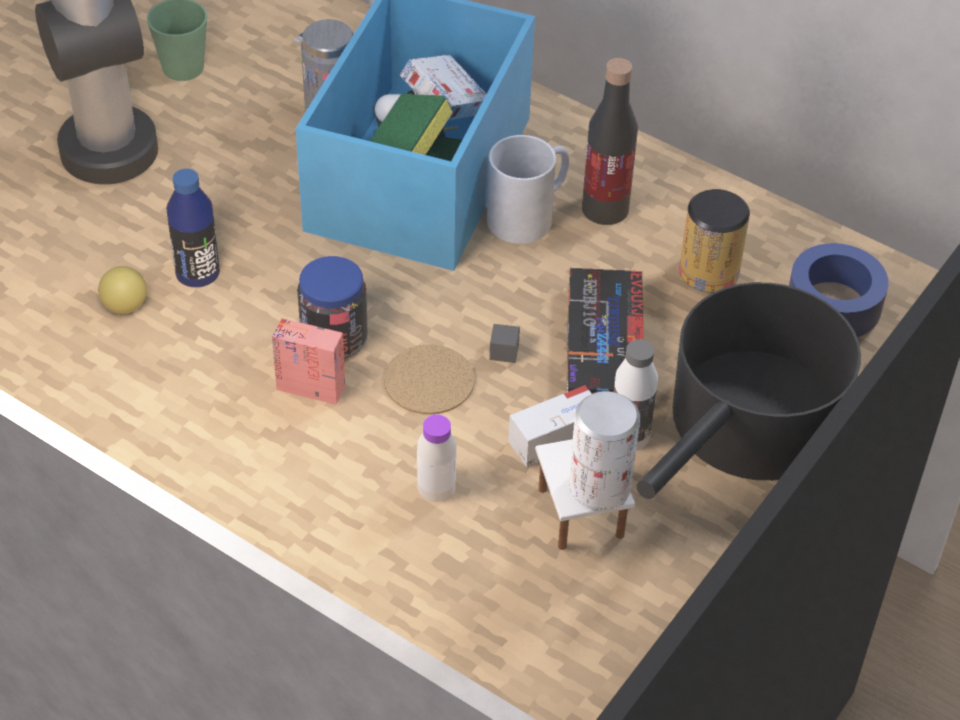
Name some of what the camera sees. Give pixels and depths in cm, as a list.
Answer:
- box (601,325): 221.5 cm
- sponge (413,122): 230.3 cm

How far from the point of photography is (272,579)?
160.3 cm

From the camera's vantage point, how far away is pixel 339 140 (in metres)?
2.225

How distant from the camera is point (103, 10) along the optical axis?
225.2 centimetres

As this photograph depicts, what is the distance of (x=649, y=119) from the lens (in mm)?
2909

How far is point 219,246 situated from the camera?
234.1cm

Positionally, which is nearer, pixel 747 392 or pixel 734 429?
pixel 734 429

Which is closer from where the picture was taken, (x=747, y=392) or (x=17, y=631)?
(x=17, y=631)

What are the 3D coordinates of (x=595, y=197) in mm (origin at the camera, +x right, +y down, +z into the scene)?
(143, -201, 2352)

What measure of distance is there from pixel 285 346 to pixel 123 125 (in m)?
0.445

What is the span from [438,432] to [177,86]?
777 millimetres

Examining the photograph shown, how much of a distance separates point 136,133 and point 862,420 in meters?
0.991

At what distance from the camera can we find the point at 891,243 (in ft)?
9.092

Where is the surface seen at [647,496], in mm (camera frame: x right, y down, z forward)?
(171, 139, 1934)

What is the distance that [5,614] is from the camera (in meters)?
2.043

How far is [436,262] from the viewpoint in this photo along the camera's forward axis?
2.320 m

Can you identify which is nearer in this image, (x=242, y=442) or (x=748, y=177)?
(x=242, y=442)

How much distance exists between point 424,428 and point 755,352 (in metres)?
0.450
